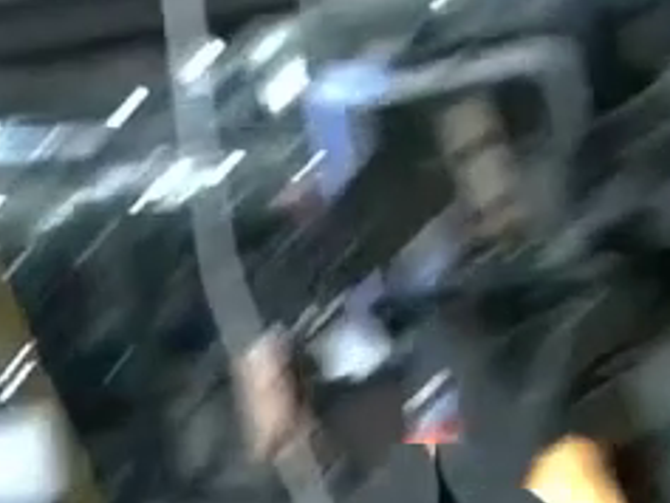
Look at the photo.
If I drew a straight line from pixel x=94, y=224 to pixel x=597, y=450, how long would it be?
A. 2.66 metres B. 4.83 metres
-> A
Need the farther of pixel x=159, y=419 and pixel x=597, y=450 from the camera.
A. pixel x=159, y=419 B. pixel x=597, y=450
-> A
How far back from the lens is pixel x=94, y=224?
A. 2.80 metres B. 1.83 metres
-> A
